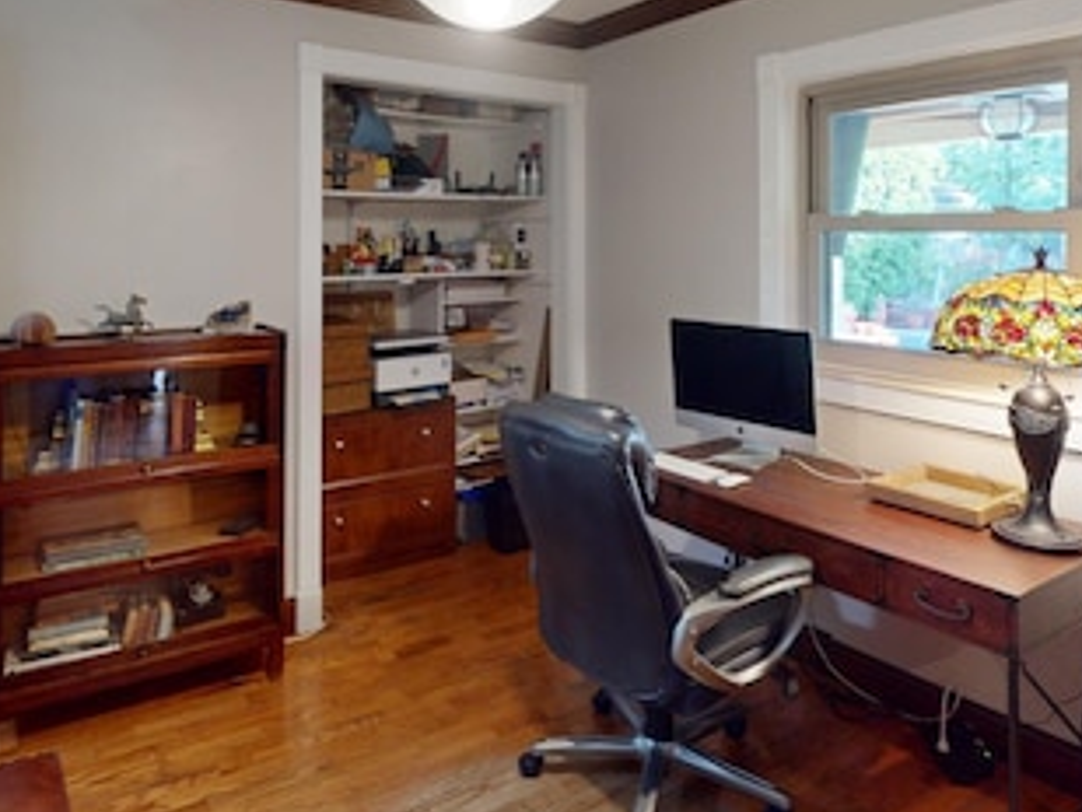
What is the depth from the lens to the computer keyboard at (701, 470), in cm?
263.2
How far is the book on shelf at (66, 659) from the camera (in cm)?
253.7
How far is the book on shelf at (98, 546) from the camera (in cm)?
266.2
